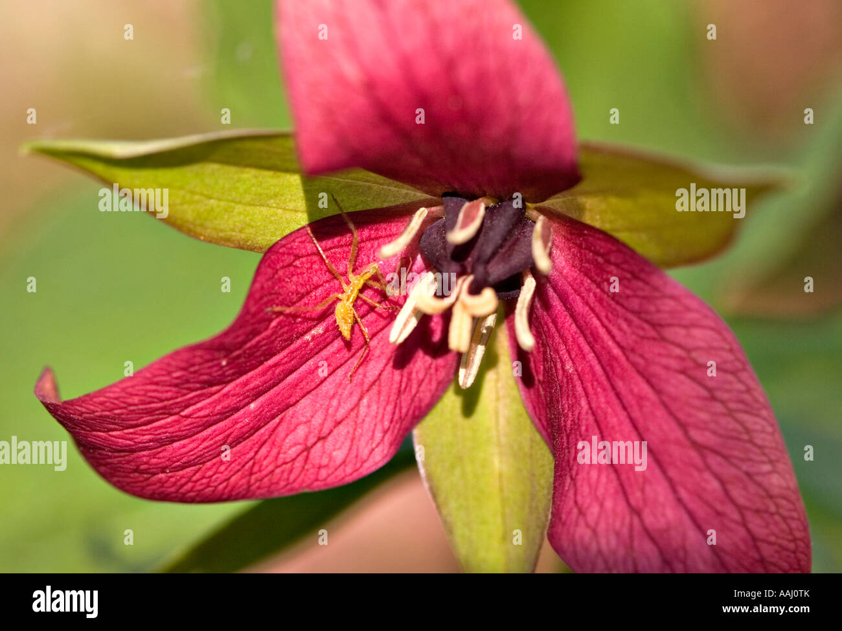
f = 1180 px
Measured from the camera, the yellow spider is 11 cm away.
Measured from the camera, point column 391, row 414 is 11 cm away.
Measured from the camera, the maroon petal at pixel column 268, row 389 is 11 cm away.
